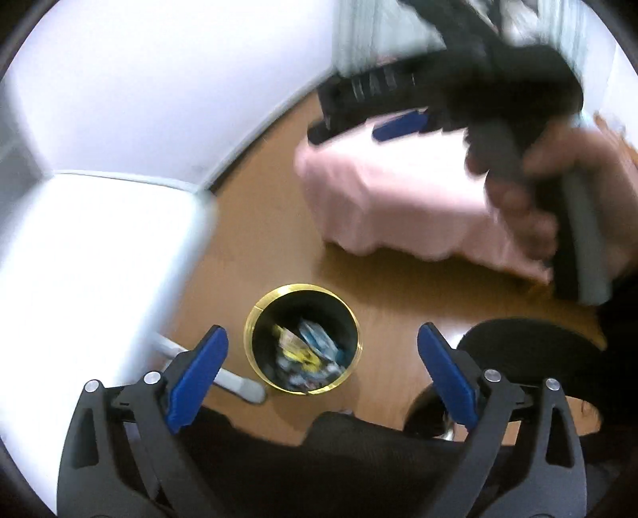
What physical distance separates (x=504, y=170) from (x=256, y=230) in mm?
970

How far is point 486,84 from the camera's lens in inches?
2.88

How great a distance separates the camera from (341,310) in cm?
58.9

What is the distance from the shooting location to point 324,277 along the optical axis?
891mm

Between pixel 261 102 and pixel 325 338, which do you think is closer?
pixel 325 338

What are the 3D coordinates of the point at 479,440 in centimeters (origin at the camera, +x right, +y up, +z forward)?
(4.0, -4.6, 3.9)

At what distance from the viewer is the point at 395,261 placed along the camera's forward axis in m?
0.932

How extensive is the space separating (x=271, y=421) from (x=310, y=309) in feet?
1.232

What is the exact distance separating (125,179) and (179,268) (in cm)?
13.0

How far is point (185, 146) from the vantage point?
79.2cm

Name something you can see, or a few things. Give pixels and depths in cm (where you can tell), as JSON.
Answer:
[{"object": "blue-and-white bag", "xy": [319, 345], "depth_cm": 66.5}, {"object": "white desk", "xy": [80, 259]}, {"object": "black office chair", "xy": [530, 351]}, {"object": "pink blanket", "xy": [399, 199], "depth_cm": 55.6}]

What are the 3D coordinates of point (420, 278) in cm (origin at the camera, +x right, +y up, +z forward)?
(39.2, -7.6, 89.6)

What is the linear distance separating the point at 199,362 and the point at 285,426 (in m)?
0.701

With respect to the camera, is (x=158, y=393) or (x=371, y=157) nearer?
(x=158, y=393)

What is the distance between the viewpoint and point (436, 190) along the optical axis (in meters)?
0.534

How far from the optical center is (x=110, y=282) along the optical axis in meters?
0.109

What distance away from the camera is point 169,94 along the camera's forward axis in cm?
58.8

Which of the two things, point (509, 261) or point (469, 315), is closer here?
point (509, 261)
